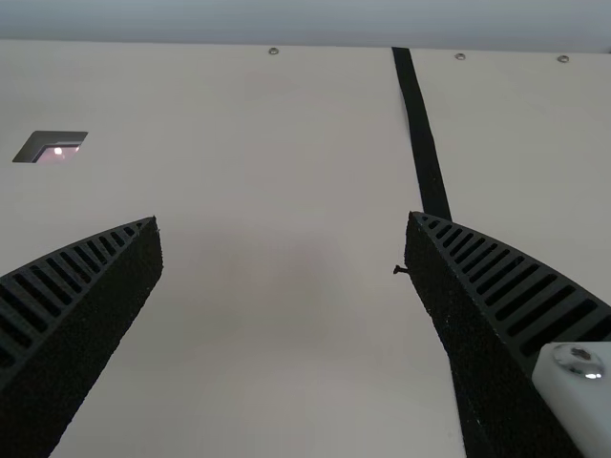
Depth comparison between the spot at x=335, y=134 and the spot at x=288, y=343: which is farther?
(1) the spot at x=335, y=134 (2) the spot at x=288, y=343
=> 1
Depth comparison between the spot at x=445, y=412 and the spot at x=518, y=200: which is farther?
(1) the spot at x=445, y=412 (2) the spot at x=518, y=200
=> 2
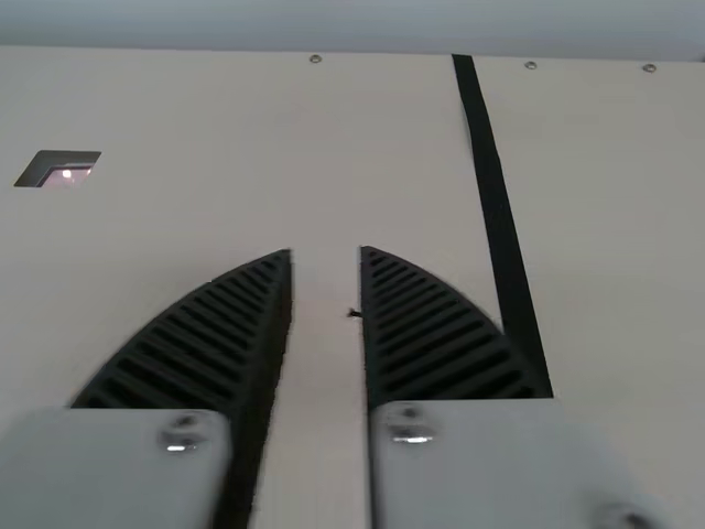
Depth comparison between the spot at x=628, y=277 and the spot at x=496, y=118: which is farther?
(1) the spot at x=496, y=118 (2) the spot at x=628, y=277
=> 1
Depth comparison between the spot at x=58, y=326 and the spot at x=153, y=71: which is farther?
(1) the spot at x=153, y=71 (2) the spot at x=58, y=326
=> 1
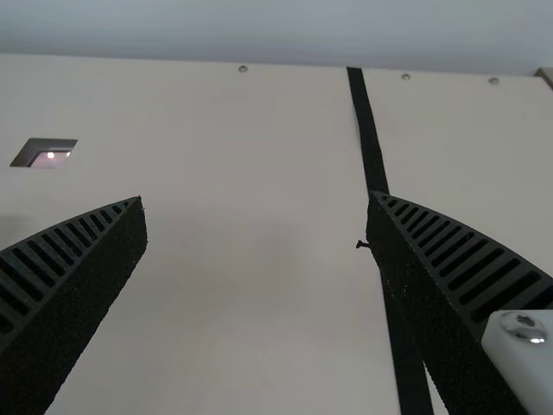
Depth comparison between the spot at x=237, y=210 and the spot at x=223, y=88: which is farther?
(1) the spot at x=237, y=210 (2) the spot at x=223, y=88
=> 2
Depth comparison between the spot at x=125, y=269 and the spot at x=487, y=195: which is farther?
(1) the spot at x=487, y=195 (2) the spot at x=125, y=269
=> 1
